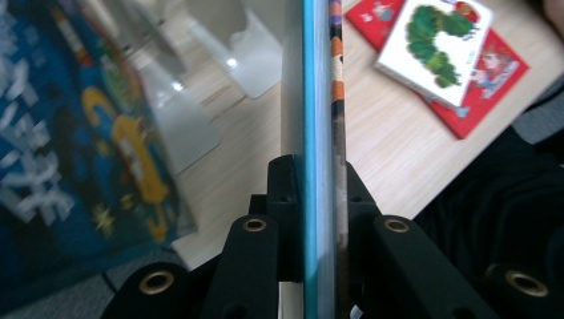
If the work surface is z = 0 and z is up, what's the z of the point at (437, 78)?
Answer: 2.5 centimeters
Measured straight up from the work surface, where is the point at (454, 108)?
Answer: 1.8 centimeters
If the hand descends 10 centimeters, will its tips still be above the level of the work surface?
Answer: Yep
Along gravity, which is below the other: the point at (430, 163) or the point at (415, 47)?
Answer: The point at (430, 163)
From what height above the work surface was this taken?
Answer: 35.9 centimeters
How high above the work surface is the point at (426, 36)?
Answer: 2.4 centimeters
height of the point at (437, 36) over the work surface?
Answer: 2.4 centimeters
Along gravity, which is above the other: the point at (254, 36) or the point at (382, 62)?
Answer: The point at (382, 62)
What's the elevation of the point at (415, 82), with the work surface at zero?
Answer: 2.4 centimeters
